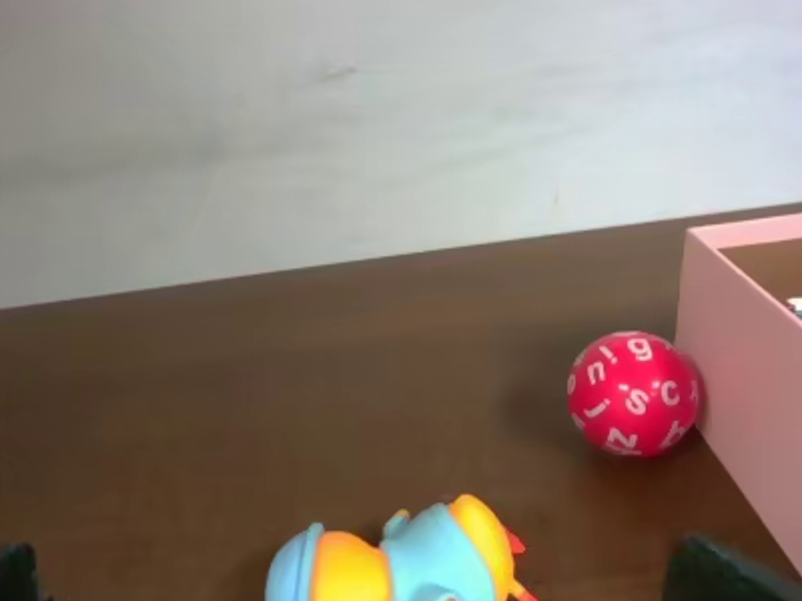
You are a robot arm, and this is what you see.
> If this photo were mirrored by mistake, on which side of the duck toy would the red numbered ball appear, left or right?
left
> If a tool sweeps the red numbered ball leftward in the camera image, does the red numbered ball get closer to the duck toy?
yes
